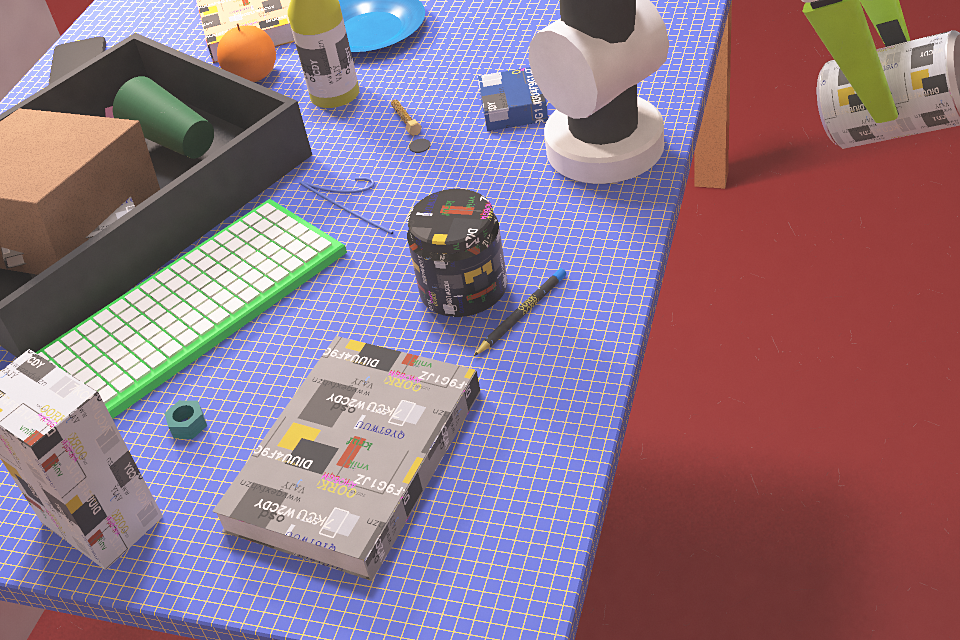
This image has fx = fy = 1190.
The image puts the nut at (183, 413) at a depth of 43 in.
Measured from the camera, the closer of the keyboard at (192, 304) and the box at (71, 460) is the box.
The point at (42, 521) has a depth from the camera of 41 in.
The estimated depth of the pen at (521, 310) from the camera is 45 in.
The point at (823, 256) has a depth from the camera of 98 in.
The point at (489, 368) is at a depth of 44 in.
